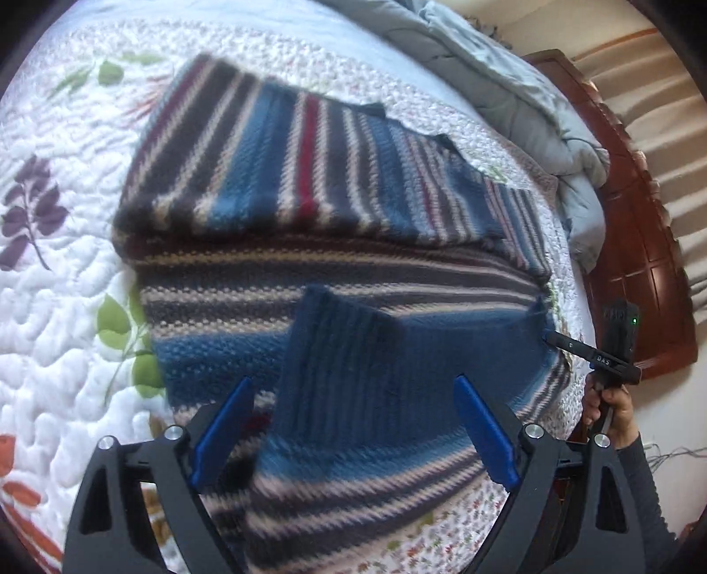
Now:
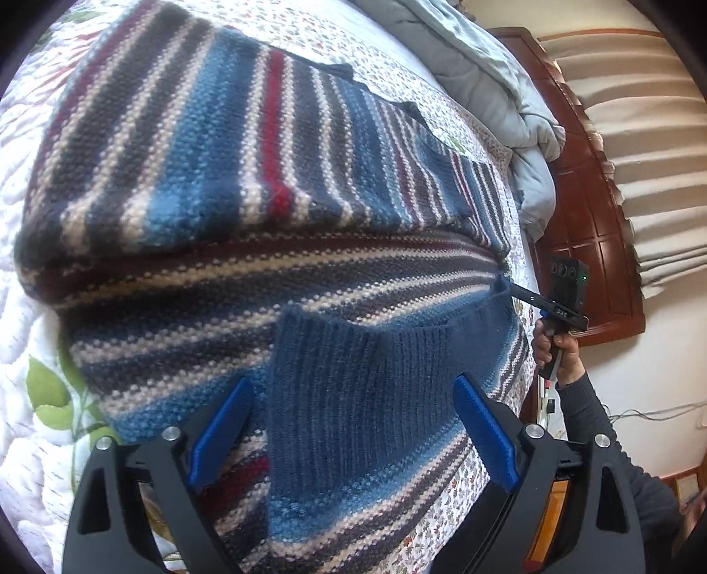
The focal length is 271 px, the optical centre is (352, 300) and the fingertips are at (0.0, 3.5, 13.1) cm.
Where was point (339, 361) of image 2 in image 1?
[350, 334]
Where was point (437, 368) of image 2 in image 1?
[452, 368]
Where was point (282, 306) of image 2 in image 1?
[307, 287]
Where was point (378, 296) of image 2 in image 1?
[395, 294]
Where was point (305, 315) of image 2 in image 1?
[322, 290]
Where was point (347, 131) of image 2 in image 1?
[372, 160]
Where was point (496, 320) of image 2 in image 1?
[531, 340]
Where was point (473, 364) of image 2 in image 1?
[497, 375]
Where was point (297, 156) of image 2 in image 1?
[327, 179]
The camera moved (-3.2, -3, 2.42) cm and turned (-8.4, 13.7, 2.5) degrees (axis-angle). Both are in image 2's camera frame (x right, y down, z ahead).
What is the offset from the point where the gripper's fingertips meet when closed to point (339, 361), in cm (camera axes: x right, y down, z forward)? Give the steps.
Match in image 1: (350, 334)
Lens distortion: small
Corrected for the turn = (350, 334) rotated by (8.4, -13.7, -2.5) degrees = (285, 296)
Disparity in y = 296 − 361 = -65 px
Pixels from centre = 296 − 300 = -4 px
Depth = (focal length × move down − pixels from centre × move ahead) ÷ disparity = (271 × (-3) − (-4) × 2.42) ÷ (-65) = (-813 − (-9.68)) ÷ (-65) = -803.32 ÷ (-65) = 12.4 cm
Right of the camera = (x − centre x) × depth ÷ focal length = (339 − 352) × 12.4 ÷ 271 = -0.6 cm
Down from the camera = (y − centre y) × depth ÷ focal length = (361 − 300) × 12.4 ÷ 271 = 2.8 cm
Offset = (right, down, depth) − fingertips = (-0.6, 2.8, 12.4) − (0.0, 3.5, 13.1) = (-0.6, -0.7, -0.7) cm
Between the fingers? yes
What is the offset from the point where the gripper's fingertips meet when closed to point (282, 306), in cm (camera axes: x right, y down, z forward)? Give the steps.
Match in image 1: (307, 287)
Lens distortion: small
Corrected for the turn = (307, 287) rotated by (8.4, -13.7, -2.5) degrees = (233, 248)
Disparity in y = 248 − 306 = -58 px
Pixels from centre = 248 − 300 = -52 px
Depth = (focal length × move down − pixels from centre × move ahead) ÷ disparity = (271 × (-3) − (-52) × 2.42) ÷ (-58) = (-813 − (-125.84)) ÷ (-58) = -687.16 ÷ (-58) = 11.8 cm
Right of the camera ≈ -3.2 cm
Down from the camera ≈ 0.3 cm
Offset = (right, down, depth) − fingertips = (-3.2, 0.3, 11.8) − (0.0, 3.5, 13.1) = (-3.2, -3.2, -1.3) cm
Between the fingers? no
